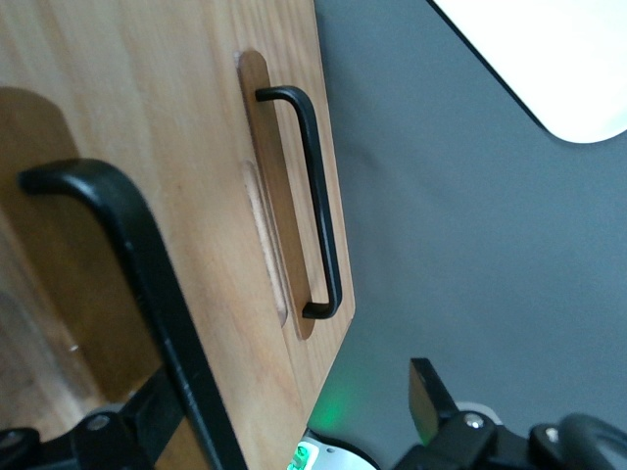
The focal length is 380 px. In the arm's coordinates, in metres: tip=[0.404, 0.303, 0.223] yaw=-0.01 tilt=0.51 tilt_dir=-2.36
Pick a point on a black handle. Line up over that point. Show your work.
Black handle: at (292, 95)
Going straight down, the gripper lands at: (401, 179)
Offset right in the picture ≈ -0.047 m
Offset up in the picture ≈ 0.090 m
Picture right, in the arm's axes = (cos(yaw), sin(yaw)) = (cos(-0.01), sin(-0.01)) = (1.000, -0.010)
Picture up, in the arm's axes = (-sin(yaw), cos(yaw)) = (0.010, 1.000)
Move = offset right × picture right + offset up × picture up = -0.047 × (1.000, -0.010) + 0.090 × (0.010, 1.000) = (-0.046, 0.090) m
Target = tip + move = (0.404, 0.303) + (-0.046, 0.090) = (0.358, 0.393) m
Length of the move = √((-0.046)² + 0.090²) = 0.101 m
Already lined up (within 0.02 m)? 0.101 ≥ 0.02, so no
